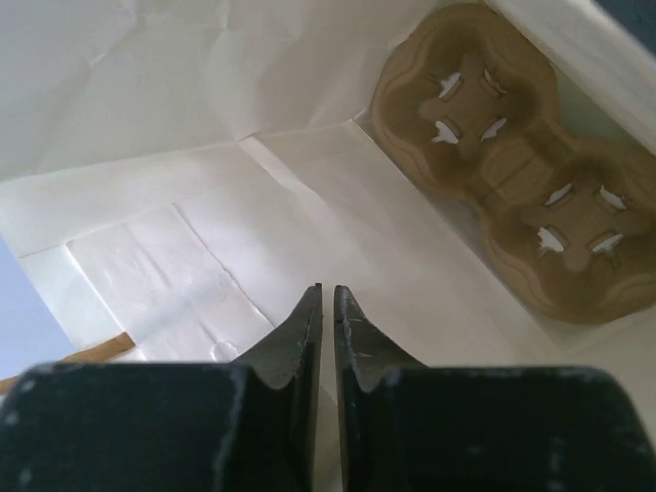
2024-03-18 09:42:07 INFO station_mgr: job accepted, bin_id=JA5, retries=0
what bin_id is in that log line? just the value JA5
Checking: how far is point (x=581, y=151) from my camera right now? 9.1 inches
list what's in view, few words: white paper bag, brown moulded two-cup carrier, dark gripper jaws
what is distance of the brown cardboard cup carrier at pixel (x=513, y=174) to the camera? 9.9 inches
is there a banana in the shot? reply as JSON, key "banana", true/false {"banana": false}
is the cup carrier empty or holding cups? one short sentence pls It's empty, with no cups in it.
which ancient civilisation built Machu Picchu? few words the Inca
